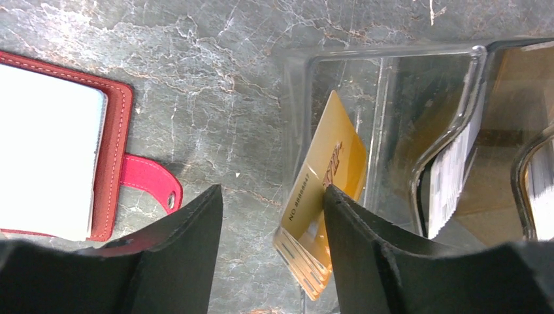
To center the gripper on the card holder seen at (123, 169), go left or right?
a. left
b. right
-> a
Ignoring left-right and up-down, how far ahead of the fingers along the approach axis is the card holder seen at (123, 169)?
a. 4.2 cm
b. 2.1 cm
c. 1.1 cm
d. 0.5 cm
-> b
